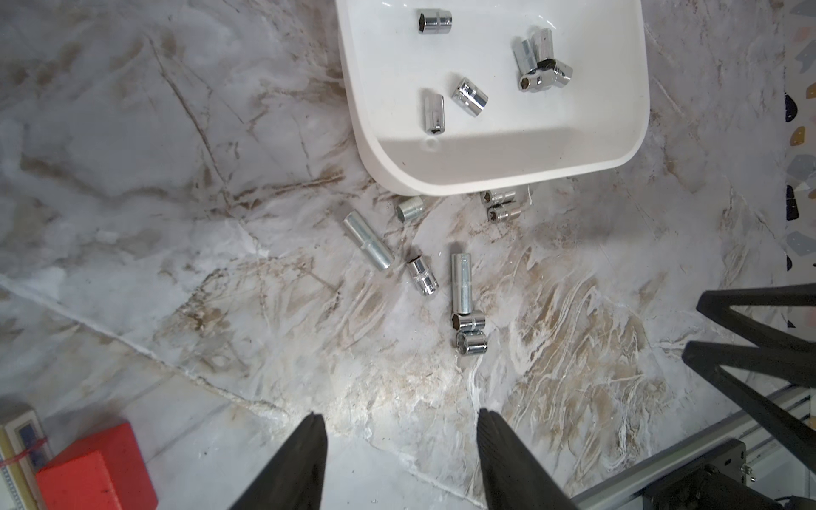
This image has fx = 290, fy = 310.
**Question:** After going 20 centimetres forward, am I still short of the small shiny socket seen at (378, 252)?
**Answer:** nope

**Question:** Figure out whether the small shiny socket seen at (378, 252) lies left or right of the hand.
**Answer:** left

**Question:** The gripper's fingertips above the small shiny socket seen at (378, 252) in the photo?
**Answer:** nope

